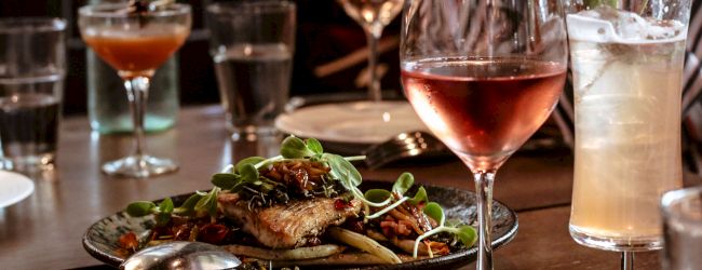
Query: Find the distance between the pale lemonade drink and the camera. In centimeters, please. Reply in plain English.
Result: It's 110.2 centimeters away.
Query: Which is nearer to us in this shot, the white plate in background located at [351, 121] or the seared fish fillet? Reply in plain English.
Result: That would be the seared fish fillet.
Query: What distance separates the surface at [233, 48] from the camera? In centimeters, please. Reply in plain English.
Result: I'd estimate 173.4 centimeters.
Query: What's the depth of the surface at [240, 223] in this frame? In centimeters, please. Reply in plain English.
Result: Maybe 115.2 centimeters.
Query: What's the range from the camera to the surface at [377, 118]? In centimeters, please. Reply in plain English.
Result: That's 171.2 centimeters.
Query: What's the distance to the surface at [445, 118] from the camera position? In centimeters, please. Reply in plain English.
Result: About 101.3 centimeters from the camera.
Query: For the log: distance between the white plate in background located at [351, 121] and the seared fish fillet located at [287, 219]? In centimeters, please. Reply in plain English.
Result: I'd say 59.1 centimeters.
